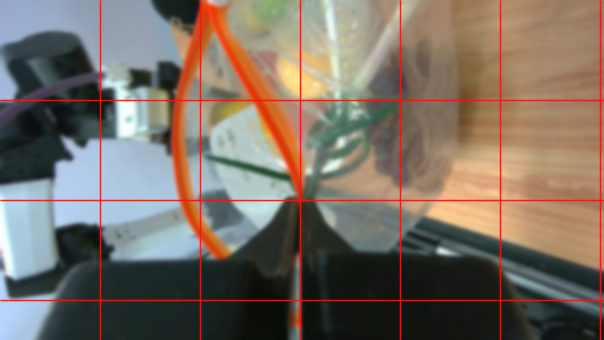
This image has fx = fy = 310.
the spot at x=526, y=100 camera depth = 25 cm
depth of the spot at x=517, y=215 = 29 cm
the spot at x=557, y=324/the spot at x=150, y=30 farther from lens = the spot at x=150, y=30
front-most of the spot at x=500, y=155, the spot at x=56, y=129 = the spot at x=500, y=155
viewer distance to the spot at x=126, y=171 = 84 cm
